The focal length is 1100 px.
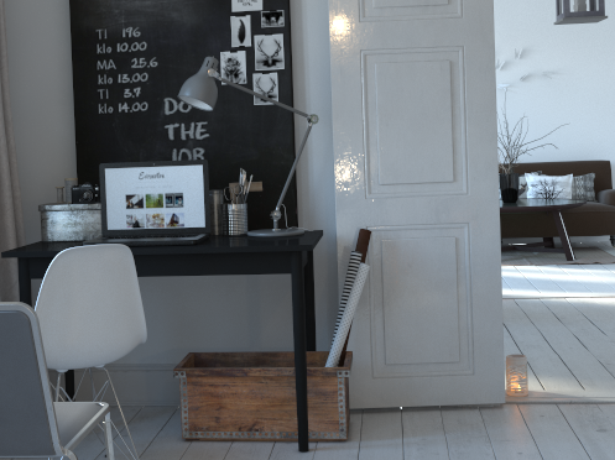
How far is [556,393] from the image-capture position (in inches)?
190

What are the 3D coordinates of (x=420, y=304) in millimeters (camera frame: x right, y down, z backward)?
(455, 304, -4565)

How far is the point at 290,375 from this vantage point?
162 inches

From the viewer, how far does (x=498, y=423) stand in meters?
4.39

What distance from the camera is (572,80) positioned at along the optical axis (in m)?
11.4

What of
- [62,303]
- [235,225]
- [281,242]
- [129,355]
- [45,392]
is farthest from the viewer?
[129,355]

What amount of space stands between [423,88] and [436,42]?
19 centimetres

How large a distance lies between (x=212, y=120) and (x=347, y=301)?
969 mm

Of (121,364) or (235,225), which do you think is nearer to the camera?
(235,225)

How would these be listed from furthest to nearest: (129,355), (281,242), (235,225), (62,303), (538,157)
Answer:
1. (538,157)
2. (129,355)
3. (235,225)
4. (281,242)
5. (62,303)

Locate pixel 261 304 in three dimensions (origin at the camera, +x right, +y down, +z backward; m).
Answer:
(-0.20, 0.32, -4.74)

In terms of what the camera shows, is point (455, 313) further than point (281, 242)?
Yes

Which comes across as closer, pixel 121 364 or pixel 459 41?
pixel 459 41

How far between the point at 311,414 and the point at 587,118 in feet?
26.4

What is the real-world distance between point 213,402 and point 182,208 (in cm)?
77

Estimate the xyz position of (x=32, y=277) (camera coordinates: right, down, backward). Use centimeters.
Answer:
(-103, 18, -406)

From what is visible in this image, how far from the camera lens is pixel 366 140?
4.50 metres

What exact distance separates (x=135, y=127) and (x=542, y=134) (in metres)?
7.54

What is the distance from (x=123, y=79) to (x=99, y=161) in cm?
37

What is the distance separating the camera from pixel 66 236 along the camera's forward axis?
4.40 m

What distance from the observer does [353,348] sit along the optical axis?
15.0 feet

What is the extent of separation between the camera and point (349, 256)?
4527 millimetres

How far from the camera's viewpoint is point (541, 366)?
5469 millimetres
